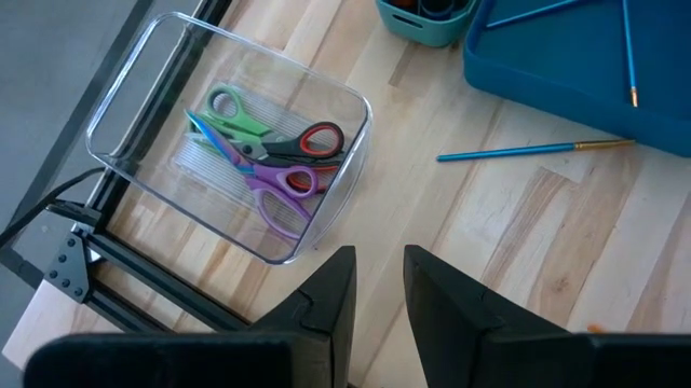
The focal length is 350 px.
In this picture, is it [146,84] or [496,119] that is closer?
[496,119]

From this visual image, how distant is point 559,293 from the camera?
1.082 feet

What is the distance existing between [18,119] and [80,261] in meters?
1.75

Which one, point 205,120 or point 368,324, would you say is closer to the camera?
point 368,324

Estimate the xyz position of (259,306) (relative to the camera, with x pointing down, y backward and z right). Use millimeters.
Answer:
(118, -378, -96)

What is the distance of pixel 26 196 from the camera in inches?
59.86

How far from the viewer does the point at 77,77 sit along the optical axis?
5.135ft

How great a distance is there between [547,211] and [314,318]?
1.130 ft

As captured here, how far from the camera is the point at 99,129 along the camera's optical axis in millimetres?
366

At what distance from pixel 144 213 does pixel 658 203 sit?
54.5 cm

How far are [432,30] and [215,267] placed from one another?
13.43 inches

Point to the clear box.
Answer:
(232, 162)

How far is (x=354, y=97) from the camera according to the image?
391 millimetres

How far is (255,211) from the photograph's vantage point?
39.1 cm

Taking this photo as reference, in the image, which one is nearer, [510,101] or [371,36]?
[510,101]

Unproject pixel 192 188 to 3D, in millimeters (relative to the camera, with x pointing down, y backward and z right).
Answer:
(-11, -410, -183)

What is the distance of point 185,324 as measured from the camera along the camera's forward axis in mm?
384

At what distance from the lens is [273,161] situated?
373 millimetres
